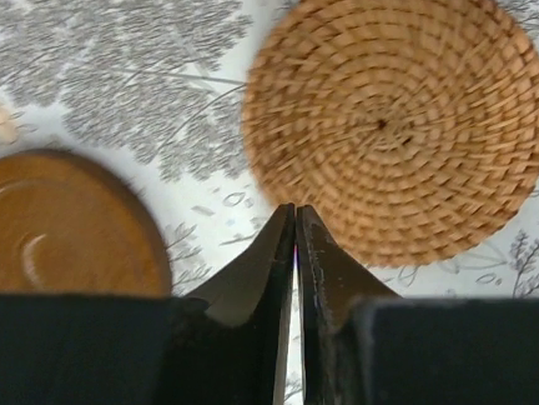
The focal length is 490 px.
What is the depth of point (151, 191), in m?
0.205
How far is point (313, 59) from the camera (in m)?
0.170
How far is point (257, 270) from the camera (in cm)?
9.1
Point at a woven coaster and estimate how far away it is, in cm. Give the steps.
Pixel: (399, 111)
Edge pixels: (273, 29), (527, 197)
Apparent size = √((527 - 273)² + (197 - 29)²) = 305 px
Real size ≈ 10.5 cm
Distance = focal length × real size / apparent size = 490 × 10.5 / 305 = 16.9 cm
